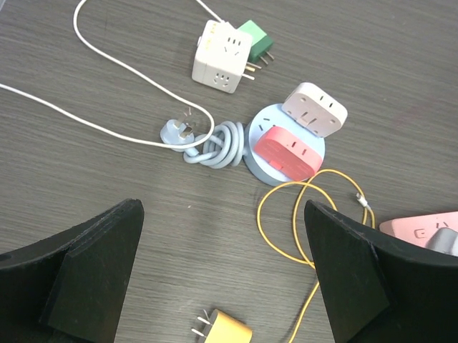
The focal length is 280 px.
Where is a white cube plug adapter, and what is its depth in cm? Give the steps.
Position in the image: (223, 46)
Edge pixels: (219, 89), (232, 27)
Span in the image = √((232 - 219)² + (89 - 27)²) = 63 px
Physical span ≈ 7.2 cm
Depth = focal length × physical span / span in the image = 280 × 7.2 / 63 = 32.0 cm
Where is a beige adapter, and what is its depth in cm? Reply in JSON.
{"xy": [222, 329], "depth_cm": 28.0}
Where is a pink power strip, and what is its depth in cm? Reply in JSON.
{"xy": [416, 230], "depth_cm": 34.8}
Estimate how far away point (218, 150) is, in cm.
33.3
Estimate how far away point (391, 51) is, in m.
0.44
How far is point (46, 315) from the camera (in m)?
0.07
